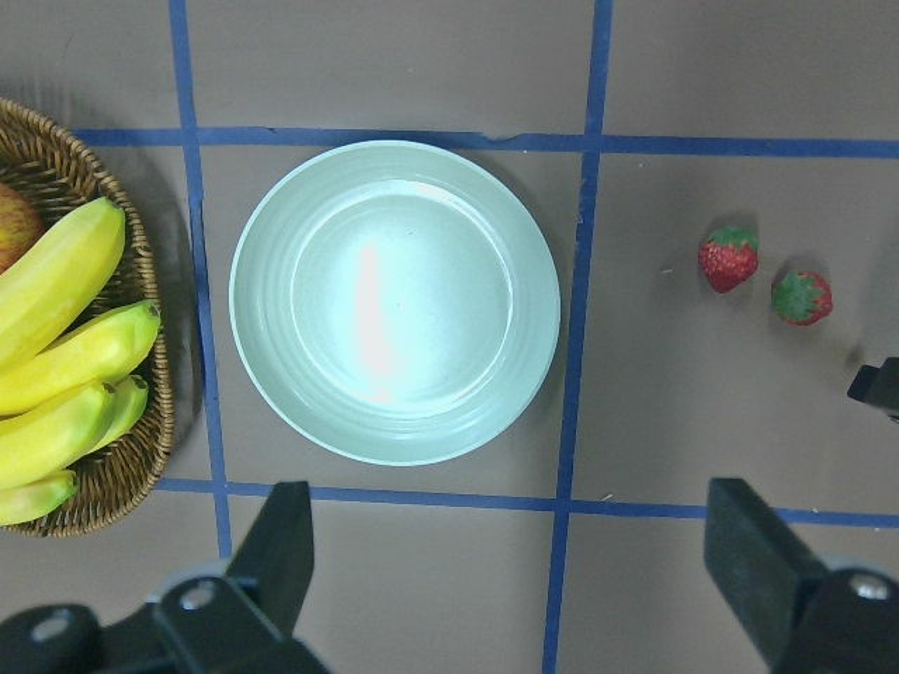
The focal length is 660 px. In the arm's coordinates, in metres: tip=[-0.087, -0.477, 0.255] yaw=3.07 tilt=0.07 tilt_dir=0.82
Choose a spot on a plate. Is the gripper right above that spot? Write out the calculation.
Plate: at (395, 284)
Where the gripper would land: (507, 292)
Error right in the picture ≈ -0.069 m
Error up in the picture ≈ 0.005 m
Picture right, in the arm's axes = (cos(yaw), sin(yaw)) = (cos(3.07), sin(3.07)) = (-0.997, 0.072)
Picture up, in the arm's axes = (-sin(yaw), cos(yaw)) = (-0.072, -0.997)
Move = error right × picture right + error up × picture up = -0.069 × (-0.997, 0.072) + 0.005 × (-0.072, -0.997) = (0.068, -0.010) m
New position = tip + move = (-0.087, -0.477) + (0.068, -0.010) = (-0.019, -0.487) m
Length of the move = √(0.068² + (-0.010)²) = 0.069 m
Lined up (within 0.02 m)? 0.069 ≥ 0.02, so no
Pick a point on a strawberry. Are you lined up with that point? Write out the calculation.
Strawberry: at (728, 253)
Where the gripper would land: (507, 292)
Error right in the picture ≈ 0.122 m
Error up in the picture ≈ 0.026 m
Picture right, in the arm's axes = (cos(yaw), sin(yaw)) = (cos(3.07), sin(3.07)) = (-0.997, 0.072)
Picture up, in the arm's axes = (-sin(yaw), cos(yaw)) = (-0.072, -0.997)
Move = error right × picture right + error up × picture up = 0.122 × (-0.997, 0.072) + 0.026 × (-0.072, -0.997) = (-0.124, -0.017) m
New position = tip + move = (-0.087, -0.477) + (-0.124, -0.017) = (-0.211, -0.494) m
Length of the move = √((-0.124)² + (-0.017)²) = 0.125 m
Lined up (within 0.02 m)? 0.125 ≥ 0.02, so no
